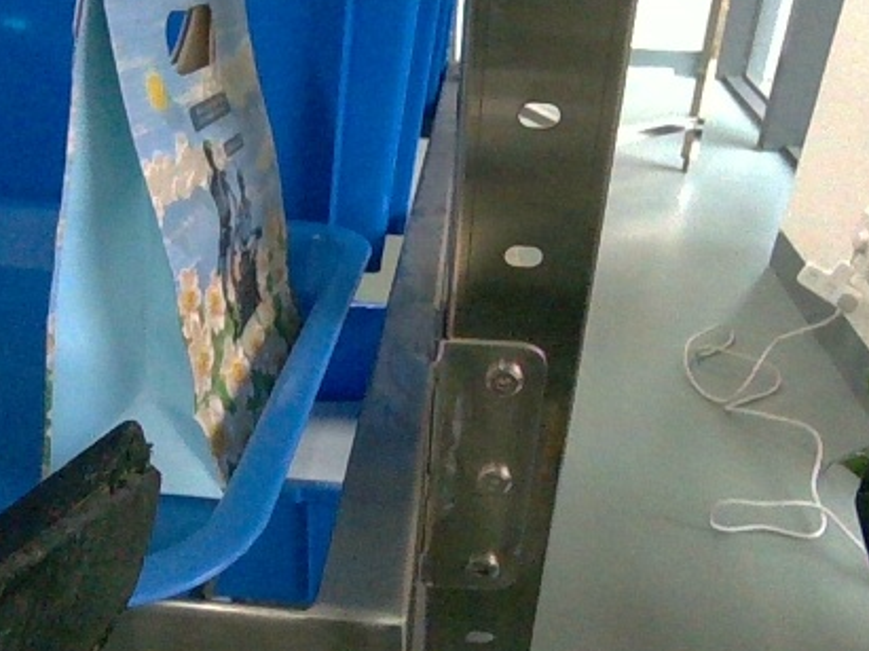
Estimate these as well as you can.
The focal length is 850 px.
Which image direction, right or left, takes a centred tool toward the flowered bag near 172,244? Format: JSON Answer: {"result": "left"}
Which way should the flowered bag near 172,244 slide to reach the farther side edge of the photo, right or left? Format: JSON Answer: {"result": "right"}
